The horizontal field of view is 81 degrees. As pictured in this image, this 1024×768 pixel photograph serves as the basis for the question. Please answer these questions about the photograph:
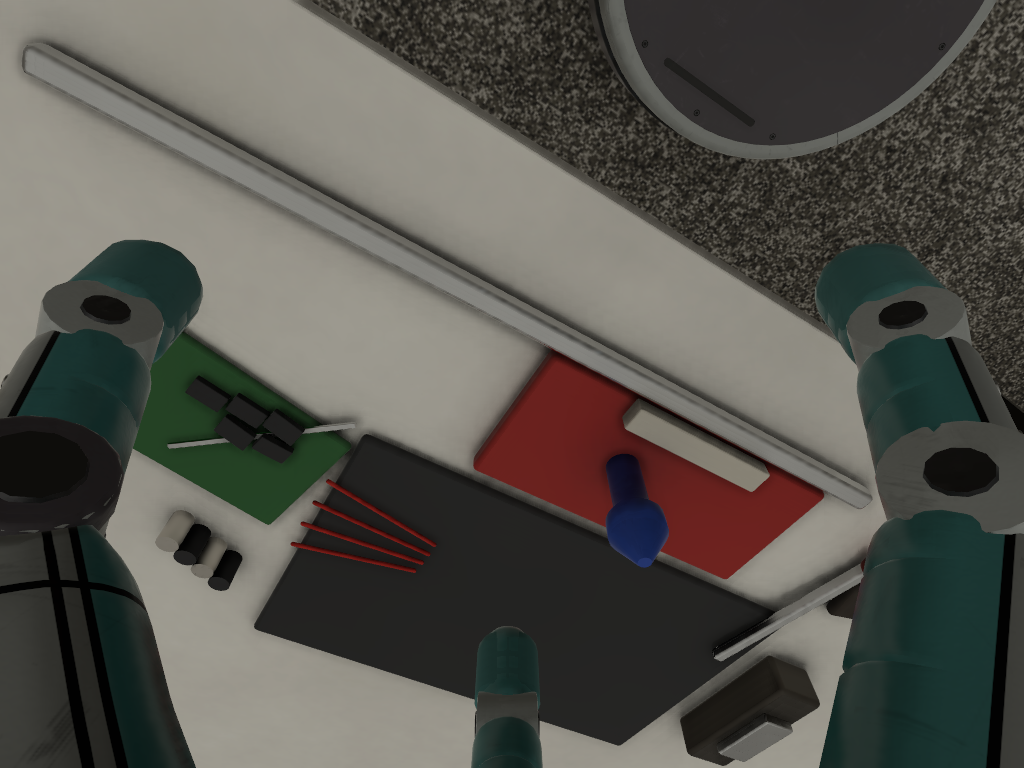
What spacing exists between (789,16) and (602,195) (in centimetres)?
58.5

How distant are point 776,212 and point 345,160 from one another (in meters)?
0.994

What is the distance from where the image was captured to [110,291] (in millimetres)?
82

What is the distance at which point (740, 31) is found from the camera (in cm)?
77.0

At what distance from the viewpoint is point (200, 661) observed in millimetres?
677

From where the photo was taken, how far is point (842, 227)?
115.6 centimetres

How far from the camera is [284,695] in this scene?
71.5cm

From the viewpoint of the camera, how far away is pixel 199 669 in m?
0.686

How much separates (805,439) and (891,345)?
471 millimetres

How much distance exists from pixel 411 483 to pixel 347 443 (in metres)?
0.065

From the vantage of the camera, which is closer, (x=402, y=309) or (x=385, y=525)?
(x=402, y=309)

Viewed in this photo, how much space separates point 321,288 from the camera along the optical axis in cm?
42.7

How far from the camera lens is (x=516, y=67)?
3.304 ft

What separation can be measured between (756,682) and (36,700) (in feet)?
2.475

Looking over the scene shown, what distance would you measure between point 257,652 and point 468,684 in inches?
9.43

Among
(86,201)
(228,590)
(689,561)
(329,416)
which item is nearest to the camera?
(86,201)

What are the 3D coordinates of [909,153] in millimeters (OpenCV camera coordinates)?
(721, -418, 1081)

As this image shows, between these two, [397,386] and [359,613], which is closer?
[397,386]

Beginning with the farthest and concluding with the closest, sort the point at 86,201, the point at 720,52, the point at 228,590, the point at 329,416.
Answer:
the point at 720,52 > the point at 228,590 > the point at 329,416 > the point at 86,201

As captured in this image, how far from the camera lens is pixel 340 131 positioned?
0.370 m

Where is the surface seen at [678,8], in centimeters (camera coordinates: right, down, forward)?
(21.1, -47.6, 75.6)

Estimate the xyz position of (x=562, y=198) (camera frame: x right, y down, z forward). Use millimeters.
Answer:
(33, -122, 392)
